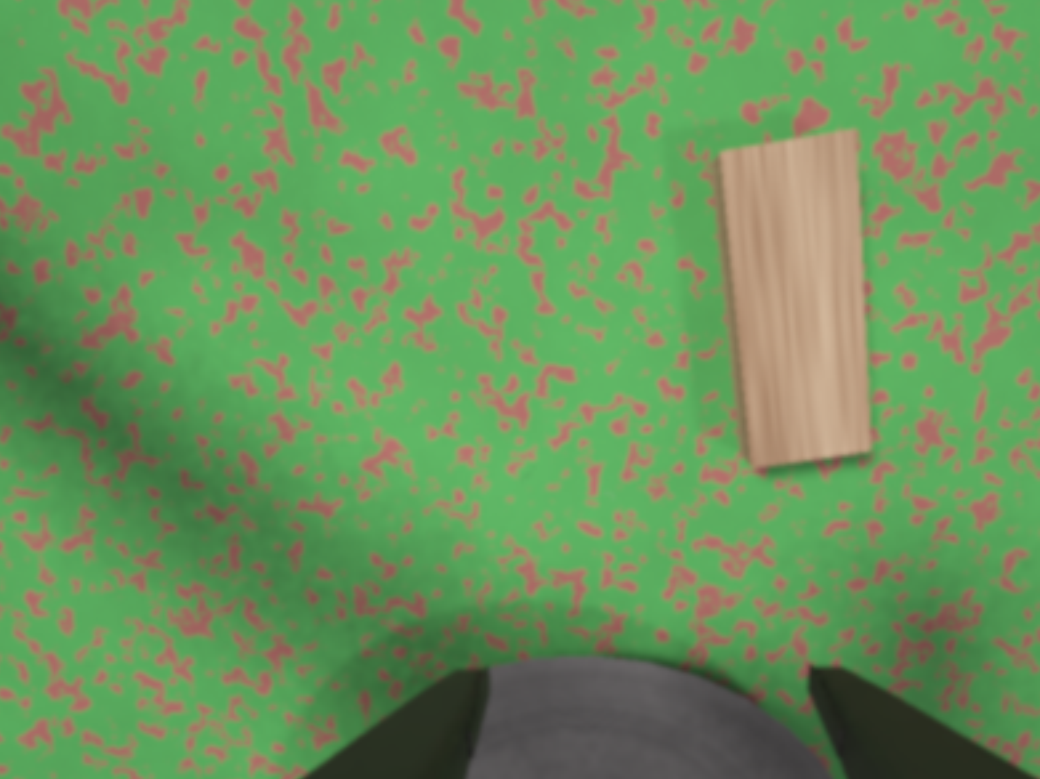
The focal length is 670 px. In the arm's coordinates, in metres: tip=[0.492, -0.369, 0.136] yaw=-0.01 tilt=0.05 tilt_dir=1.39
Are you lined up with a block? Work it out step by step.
Block: pixel (793, 296)
Going straight down, the gripper lands at: (622, 453)
Gap right in the image ≈ 0.052 m
Gap up in the image ≈ 0.054 m
Image right, in the arm's axes = (cos(yaw), sin(yaw)) = (cos(-0.01), sin(-0.01)) = (1.000, -0.010)
Image up, in the arm's axes = (-sin(yaw), cos(yaw)) = (0.010, 1.000)
Move = gap right × image right + gap up × image up = 0.052 × (1.000, -0.010) + 0.054 × (0.010, 1.000) = (0.053, 0.053) m
New position = tip + move = (0.492, -0.369) + (0.053, 0.053) = (0.545, -0.316) m
Length of the move = √(0.053² + 0.053²) = 0.075 m
Lined up (within 0.02 m)? 0.075 ≥ 0.02, so no
